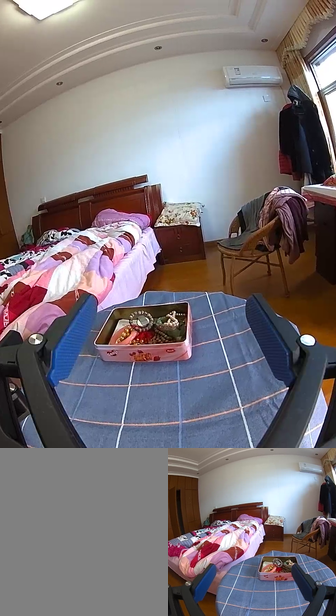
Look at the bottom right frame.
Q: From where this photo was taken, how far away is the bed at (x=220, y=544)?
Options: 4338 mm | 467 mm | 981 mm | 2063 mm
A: 981 mm
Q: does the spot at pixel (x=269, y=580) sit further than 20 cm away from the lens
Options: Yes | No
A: Yes
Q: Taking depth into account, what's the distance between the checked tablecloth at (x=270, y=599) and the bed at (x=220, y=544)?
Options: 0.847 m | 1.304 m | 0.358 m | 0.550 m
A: 0.847 m
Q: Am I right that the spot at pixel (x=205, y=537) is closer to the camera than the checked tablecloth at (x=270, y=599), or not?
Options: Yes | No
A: No
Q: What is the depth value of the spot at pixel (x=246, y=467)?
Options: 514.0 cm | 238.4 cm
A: 238.4 cm
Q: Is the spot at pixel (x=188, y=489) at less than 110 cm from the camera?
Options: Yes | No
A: No
